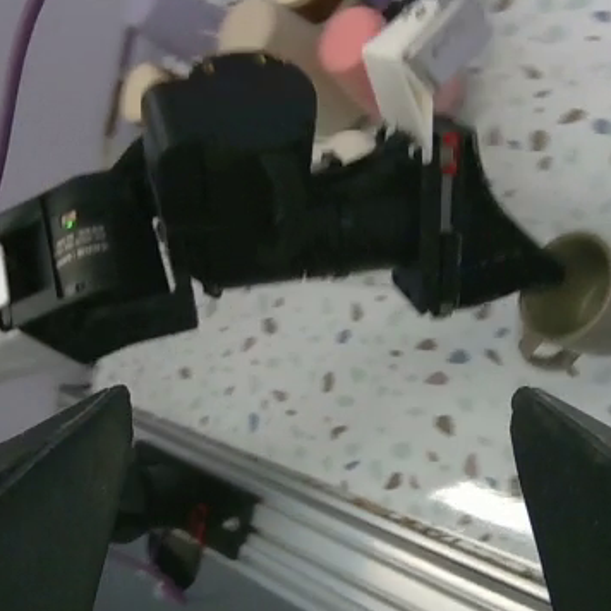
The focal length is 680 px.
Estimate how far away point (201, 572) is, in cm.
69.8
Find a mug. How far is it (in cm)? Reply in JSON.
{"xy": [577, 323], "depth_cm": 38.9}
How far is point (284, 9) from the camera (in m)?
0.548
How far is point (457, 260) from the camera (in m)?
0.349
